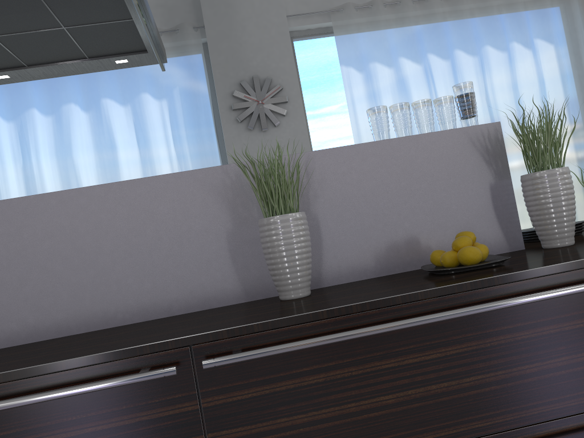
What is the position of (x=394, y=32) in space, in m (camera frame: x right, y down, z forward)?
(0.98, -1.79, 4.85)

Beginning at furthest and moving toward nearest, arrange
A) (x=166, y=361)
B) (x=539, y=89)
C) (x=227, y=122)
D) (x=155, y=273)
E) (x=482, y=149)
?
1. (x=539, y=89)
2. (x=227, y=122)
3. (x=482, y=149)
4. (x=155, y=273)
5. (x=166, y=361)

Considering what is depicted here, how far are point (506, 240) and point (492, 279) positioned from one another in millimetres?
568

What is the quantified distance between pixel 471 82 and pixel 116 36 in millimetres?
1517

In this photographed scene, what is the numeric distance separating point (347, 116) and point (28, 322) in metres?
3.88

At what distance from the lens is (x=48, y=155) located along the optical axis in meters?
4.40

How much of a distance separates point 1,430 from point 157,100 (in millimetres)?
3803

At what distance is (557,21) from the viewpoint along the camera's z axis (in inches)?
198

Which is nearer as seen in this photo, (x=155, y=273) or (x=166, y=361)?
(x=166, y=361)

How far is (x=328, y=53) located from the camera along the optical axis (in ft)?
16.2

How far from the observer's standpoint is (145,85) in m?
4.57

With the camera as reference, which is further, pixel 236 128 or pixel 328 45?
pixel 328 45

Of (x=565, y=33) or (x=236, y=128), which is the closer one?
(x=236, y=128)

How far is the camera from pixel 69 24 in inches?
80.9

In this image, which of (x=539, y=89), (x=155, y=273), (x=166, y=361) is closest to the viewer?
(x=166, y=361)

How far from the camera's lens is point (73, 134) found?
4482mm

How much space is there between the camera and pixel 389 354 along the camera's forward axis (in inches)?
46.3

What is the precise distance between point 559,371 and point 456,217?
24.4 inches

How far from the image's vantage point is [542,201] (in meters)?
1.58

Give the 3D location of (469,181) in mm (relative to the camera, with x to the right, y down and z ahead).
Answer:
(603, -129, 1718)

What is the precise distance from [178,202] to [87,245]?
0.31 meters

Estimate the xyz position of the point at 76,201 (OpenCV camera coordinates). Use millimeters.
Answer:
(-673, -56, 1576)

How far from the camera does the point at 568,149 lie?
494 centimetres
